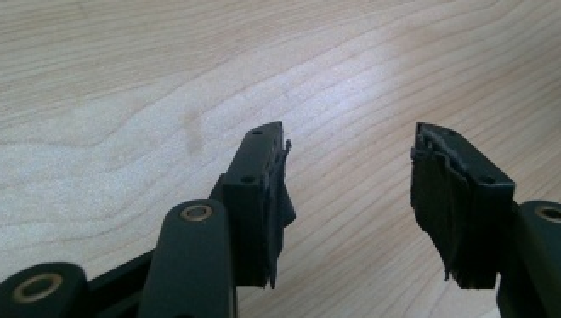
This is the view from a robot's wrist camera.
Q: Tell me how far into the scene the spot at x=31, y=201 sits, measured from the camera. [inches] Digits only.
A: 4.8
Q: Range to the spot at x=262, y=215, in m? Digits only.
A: 0.083
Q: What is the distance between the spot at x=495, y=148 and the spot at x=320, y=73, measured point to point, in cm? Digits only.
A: 9.5
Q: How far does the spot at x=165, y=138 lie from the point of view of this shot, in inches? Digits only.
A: 5.4
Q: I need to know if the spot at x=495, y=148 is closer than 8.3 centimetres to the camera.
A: No
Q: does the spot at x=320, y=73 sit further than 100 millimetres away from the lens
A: Yes
